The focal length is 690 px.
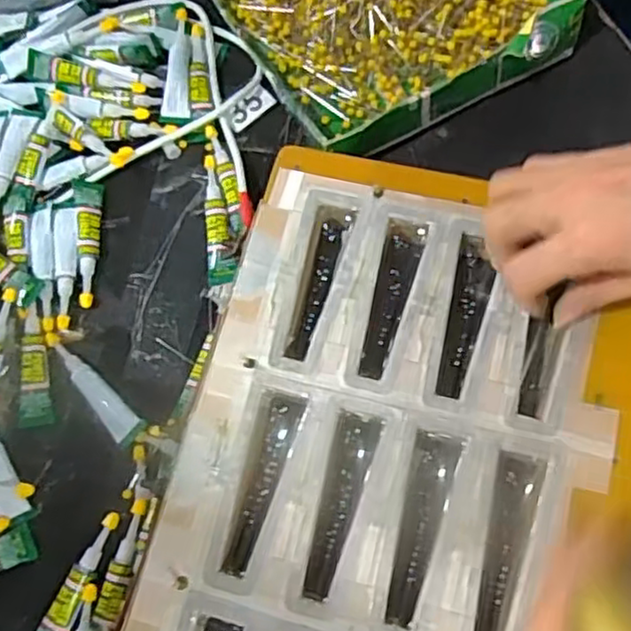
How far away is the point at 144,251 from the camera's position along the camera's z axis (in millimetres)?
439

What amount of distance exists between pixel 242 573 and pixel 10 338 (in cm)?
20.3

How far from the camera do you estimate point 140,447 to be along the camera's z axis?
398 mm

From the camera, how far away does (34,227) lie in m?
0.44

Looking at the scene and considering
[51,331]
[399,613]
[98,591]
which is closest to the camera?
[399,613]

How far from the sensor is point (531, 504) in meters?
0.34

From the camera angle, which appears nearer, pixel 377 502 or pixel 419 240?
pixel 377 502

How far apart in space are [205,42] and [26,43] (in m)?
0.12

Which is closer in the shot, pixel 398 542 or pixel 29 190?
pixel 398 542

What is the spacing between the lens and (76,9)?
47.4cm

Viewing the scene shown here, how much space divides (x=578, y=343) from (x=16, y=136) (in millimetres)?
369

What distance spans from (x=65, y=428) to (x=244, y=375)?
12.2 cm

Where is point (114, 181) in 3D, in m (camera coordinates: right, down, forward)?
(-0.131, -0.088, 0.451)

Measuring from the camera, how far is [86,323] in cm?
42.7

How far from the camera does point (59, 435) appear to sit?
40.9 centimetres

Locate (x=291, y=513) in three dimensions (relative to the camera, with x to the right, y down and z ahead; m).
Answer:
(-0.012, 0.099, 0.347)

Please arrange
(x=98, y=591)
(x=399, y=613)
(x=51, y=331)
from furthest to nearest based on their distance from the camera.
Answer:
(x=51, y=331) > (x=98, y=591) > (x=399, y=613)

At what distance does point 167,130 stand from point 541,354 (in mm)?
275

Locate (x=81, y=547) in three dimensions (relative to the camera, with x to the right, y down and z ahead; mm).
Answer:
(-128, 127, 386)

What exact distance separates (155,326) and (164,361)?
24 millimetres

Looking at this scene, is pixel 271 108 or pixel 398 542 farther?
pixel 271 108

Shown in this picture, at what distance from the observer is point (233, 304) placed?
1.243 ft

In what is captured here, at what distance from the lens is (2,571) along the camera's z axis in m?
0.39
